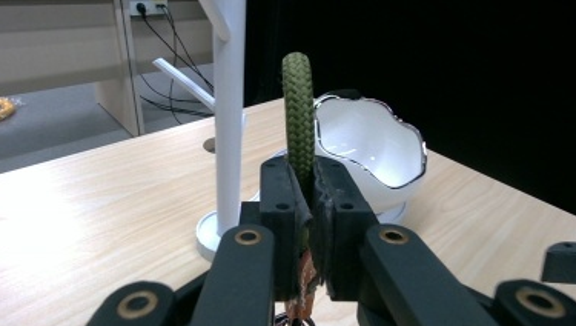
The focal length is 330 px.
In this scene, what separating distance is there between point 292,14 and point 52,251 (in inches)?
48.43

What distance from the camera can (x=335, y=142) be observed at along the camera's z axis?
0.382m

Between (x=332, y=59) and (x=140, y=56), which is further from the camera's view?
(x=140, y=56)

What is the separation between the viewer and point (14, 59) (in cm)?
126.1

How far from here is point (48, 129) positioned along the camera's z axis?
1.723 metres

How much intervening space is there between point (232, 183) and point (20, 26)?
57.82 inches

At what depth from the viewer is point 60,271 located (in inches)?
10.48

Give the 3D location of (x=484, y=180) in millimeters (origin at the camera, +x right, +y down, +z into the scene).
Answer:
(262, 23, 455)

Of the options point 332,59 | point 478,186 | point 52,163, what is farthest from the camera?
point 332,59

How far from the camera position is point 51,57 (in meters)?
1.344

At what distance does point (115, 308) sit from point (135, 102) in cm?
179.6

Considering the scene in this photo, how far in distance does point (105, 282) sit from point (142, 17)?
151.0cm

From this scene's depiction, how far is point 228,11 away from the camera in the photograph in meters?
0.196

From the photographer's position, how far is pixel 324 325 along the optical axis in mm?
255

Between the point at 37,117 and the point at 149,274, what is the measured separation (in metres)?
2.046

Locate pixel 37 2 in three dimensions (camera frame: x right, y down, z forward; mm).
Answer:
(-960, -616, 1220)

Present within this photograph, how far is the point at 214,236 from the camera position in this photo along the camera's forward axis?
0.301 m

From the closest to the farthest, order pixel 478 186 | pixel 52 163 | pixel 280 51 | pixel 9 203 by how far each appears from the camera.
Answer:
pixel 9 203
pixel 52 163
pixel 478 186
pixel 280 51

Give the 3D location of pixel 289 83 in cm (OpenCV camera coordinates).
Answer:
(0.0, -2.4, 10.2)

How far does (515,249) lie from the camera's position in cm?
34.9

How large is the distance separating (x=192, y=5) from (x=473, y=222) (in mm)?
1634

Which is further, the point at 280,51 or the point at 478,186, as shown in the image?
the point at 280,51

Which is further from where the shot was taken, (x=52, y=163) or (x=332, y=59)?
(x=332, y=59)
